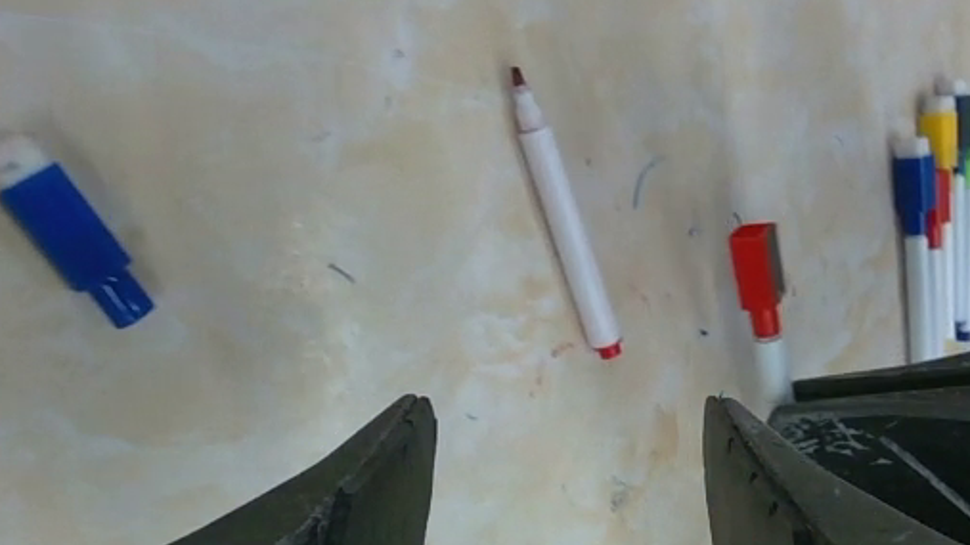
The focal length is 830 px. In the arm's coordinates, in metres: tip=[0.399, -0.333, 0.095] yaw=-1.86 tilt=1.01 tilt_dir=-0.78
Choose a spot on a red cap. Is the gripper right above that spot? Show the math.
Red cap: at (752, 243)
Going straight down, the gripper lands at: (384, 380)
Offset right in the picture ≈ 0.129 m
Offset up in the picture ≈ 0.039 m
Picture right, in the arm's axes = (cos(yaw), sin(yaw)) = (cos(-1.86), sin(-1.86)) = (-0.285, -0.958)
Picture up, in the arm's axes = (-sin(yaw), cos(yaw)) = (0.958, -0.285)
Move = offset right × picture right + offset up × picture up = 0.129 × (-0.285, -0.958) + 0.039 × (0.958, -0.285) = (0.001, -0.135) m
New position = tip + move = (0.399, -0.333) + (0.001, -0.135) = (0.400, -0.468) m
Length of the move = √(0.001² + (-0.135)²) = 0.135 m
Lined up (within 0.02 m)? 0.135 ≥ 0.02, so no
